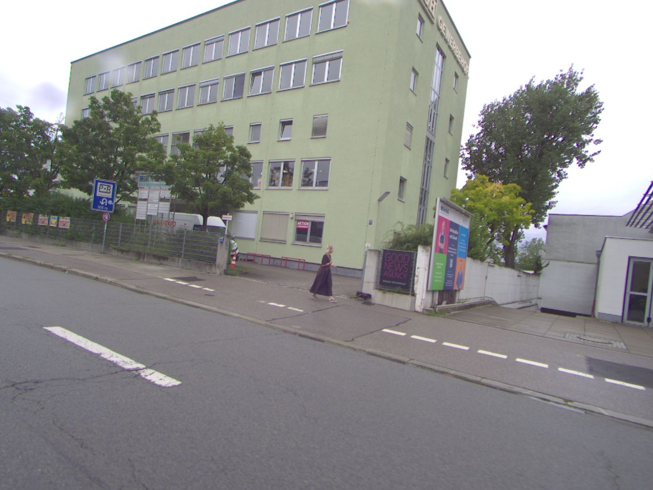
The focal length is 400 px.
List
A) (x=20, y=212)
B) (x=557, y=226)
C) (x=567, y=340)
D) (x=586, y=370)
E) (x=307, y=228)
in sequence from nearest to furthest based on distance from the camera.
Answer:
(x=586, y=370), (x=567, y=340), (x=307, y=228), (x=20, y=212), (x=557, y=226)

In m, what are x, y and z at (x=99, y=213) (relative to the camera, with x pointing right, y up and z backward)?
(-12.56, 1.69, -21.85)

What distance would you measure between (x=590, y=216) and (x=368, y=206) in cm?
2924

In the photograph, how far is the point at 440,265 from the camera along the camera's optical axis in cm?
1251

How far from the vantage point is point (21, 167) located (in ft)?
87.2

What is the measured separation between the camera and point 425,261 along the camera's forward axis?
1208cm

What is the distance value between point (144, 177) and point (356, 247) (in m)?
12.2

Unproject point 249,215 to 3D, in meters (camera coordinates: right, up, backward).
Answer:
(-5.52, 2.02, -28.51)

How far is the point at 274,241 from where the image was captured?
2707 cm

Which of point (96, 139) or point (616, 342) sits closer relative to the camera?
point (616, 342)

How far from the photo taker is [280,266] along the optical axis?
84.8ft

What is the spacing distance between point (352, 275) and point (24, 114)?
25.4m

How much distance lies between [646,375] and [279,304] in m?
8.18

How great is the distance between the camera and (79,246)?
876 inches

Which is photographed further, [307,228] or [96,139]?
[307,228]

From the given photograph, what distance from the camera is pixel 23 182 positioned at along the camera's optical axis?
27258 mm

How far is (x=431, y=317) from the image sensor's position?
1155cm

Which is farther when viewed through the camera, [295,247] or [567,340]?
[295,247]

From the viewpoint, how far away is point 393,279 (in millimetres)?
12676

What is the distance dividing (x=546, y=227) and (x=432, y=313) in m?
37.0

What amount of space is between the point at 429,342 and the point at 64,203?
2421 cm

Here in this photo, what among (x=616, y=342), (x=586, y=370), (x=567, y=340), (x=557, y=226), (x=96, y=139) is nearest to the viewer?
(x=586, y=370)

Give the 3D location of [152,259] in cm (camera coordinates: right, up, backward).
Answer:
(-838, -66, -1896)
